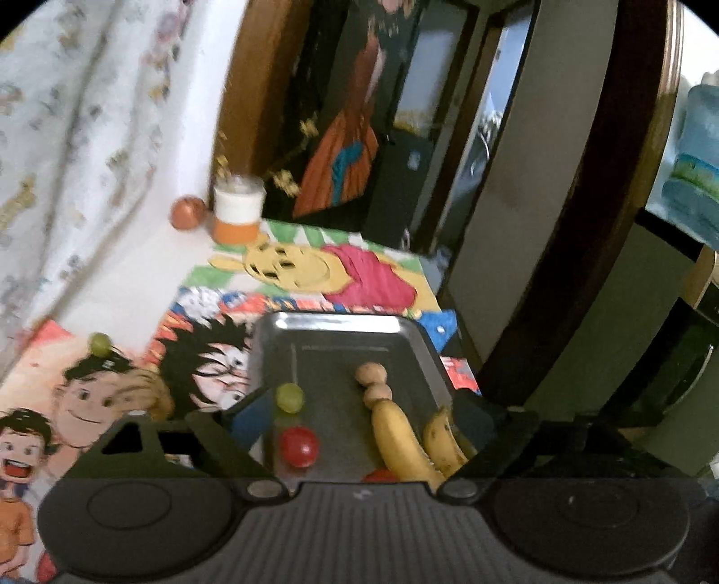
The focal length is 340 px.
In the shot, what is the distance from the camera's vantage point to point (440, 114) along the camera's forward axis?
83.38 inches

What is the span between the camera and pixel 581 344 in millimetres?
736

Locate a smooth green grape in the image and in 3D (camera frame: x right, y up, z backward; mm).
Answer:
(289, 398), at (-64, -77, -281)

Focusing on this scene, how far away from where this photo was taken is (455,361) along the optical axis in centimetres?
40.6

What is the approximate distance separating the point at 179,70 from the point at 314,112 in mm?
438

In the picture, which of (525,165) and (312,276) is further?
(525,165)

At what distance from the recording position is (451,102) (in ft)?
6.687

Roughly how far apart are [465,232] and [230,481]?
5.962 ft

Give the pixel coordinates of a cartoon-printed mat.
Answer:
[90, 404]

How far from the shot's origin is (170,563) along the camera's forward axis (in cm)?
3.2

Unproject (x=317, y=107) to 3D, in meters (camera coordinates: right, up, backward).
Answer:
(-0.122, 0.541, -0.762)

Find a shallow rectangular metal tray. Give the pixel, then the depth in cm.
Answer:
[342, 326], 40.4 cm

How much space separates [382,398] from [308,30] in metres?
0.824

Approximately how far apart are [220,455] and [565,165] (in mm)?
1253

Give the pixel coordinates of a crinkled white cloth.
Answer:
[68,135]

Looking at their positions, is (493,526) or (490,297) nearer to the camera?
(493,526)

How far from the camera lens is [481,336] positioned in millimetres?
1393

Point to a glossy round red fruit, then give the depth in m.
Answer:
[299, 446], 0.237 m

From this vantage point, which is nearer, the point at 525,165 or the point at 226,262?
the point at 226,262

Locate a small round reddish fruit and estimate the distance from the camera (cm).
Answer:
(188, 212), 50.4 cm

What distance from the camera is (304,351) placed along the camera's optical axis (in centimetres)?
35.9

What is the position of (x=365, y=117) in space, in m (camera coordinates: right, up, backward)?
(0.009, 0.705, -1.064)

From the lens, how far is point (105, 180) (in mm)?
275
